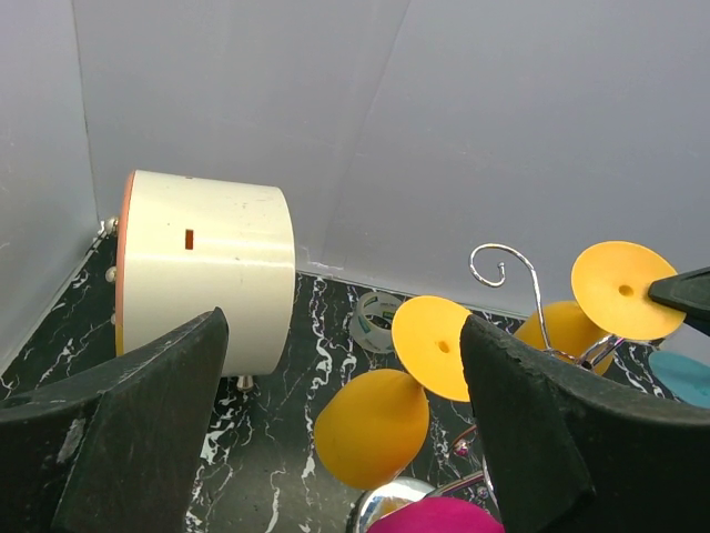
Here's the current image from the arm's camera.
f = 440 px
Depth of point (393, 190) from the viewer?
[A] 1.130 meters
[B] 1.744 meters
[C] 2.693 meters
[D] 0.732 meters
D
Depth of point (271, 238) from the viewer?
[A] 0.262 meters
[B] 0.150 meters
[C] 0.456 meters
C
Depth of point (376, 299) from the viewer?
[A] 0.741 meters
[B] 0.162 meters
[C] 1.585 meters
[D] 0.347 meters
A
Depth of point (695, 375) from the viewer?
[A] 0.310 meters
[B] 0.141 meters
A
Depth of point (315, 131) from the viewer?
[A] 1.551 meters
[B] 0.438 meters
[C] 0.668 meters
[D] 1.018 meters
C
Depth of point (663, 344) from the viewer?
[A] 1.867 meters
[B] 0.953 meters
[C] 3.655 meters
B
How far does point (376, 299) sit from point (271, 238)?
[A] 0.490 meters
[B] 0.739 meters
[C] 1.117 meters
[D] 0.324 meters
D
